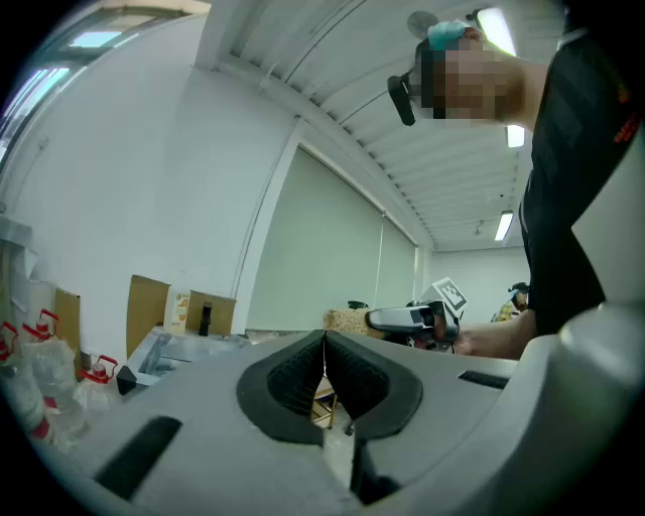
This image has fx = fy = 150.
> How far away from the viewer does the point at x=361, y=278 sit? Answer in m.
2.04 m
> Determine whether the point at x=377, y=203 is positioned farther from the camera than the point at x=214, y=234. Answer yes or no.
yes
> What's the distance from my viewpoint to the point at x=438, y=259? Answer in m.
4.15 m
